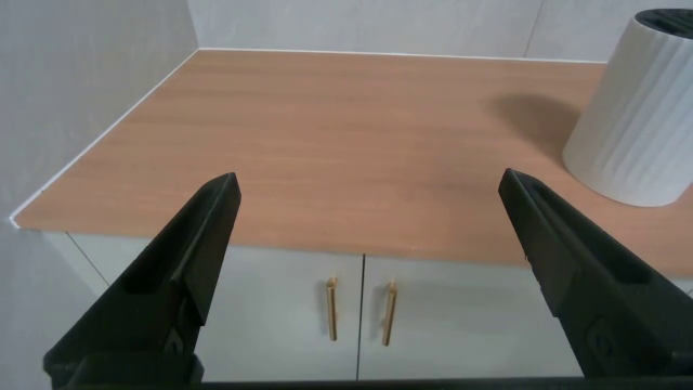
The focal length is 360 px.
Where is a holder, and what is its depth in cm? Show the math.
Pixel: (639, 108)
Opposite edges: (628, 23), (628, 204)
Size in the image = 204 - 23 = 181 px
Real size ~ 21.5 cm
Distance from the camera = focal length * real size / size in the image = 360 * 21.5 / 181 = 42.8 cm
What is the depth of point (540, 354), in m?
0.578
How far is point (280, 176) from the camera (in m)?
0.470
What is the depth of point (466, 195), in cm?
43.7
